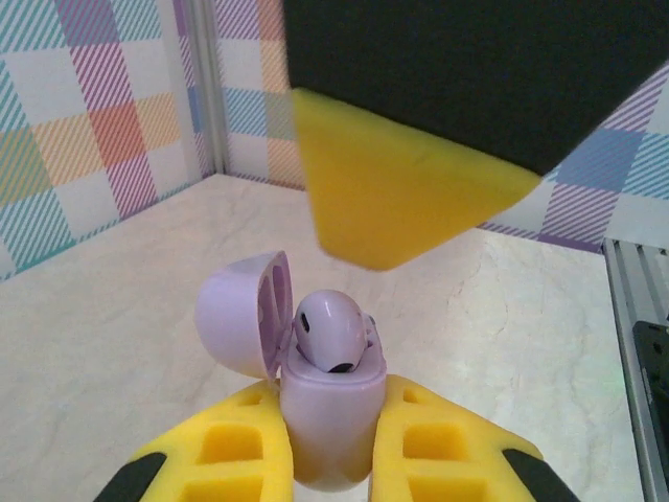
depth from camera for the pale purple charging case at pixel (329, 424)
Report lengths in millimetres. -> 69 mm
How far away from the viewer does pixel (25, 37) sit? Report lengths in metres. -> 0.517 m
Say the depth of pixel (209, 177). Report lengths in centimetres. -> 88.9 cm
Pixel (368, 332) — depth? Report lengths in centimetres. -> 8.5 cm
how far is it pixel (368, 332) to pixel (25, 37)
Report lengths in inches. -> 25.7 in
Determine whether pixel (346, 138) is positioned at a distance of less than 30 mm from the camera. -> no
